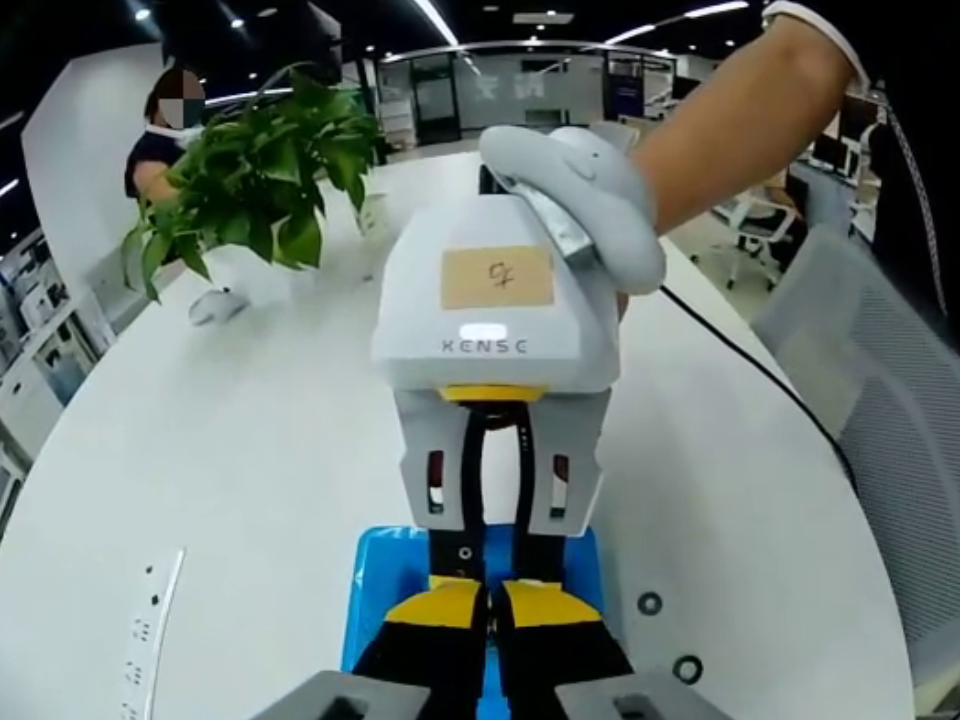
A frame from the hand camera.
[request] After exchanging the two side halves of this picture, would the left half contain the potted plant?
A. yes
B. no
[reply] B
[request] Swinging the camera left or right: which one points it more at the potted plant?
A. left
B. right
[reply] A
